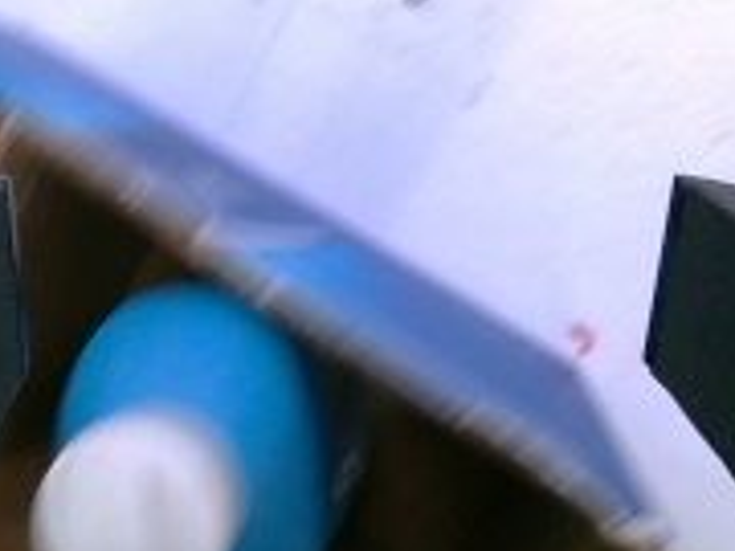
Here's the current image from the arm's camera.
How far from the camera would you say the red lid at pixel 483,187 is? not visible
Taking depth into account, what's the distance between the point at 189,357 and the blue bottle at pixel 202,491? 3.1 centimeters
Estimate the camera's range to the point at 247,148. 33.0 centimeters
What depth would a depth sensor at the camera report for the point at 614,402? 32.7 centimeters
